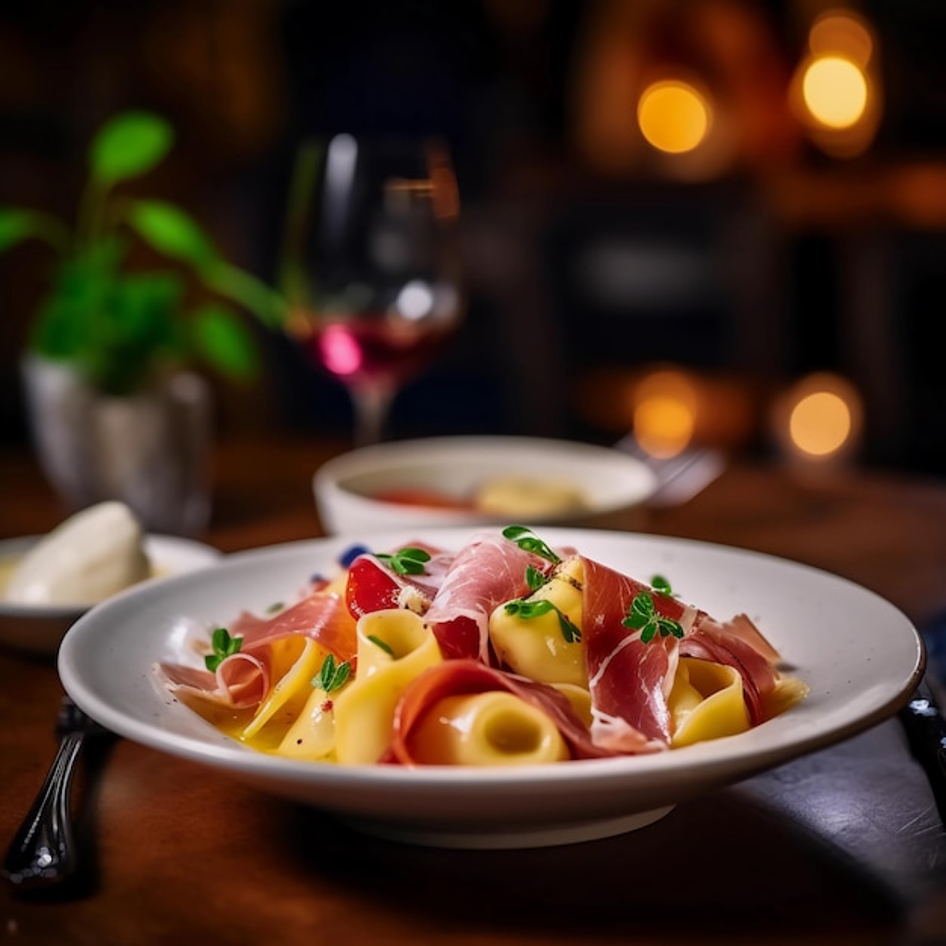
The straight-line distance between the pasta dish at 479,662 and the wine glass at 372,265 is 443 millimeters.
Along the camera's viewing axis, the prosciutto slice at 482,683 is 623 millimeters out.
As the crow flies, the white ceramic pot at 124,445 to the prosciutto slice at 482,683 is 392 millimeters.
Of the two, the white ceramic pot at 124,445 and the pasta dish at 479,662, the one nearest the camera is the pasta dish.
Between the point at 428,611 and the point at 179,392, the more distant from the lens is the point at 179,392.
The estimated depth of the small white bowl at 467,476 from the camera is 990 millimeters.
The actual distance between the point at 428,611 and the small white bowl at 467,476 is close to 346 millimeters.
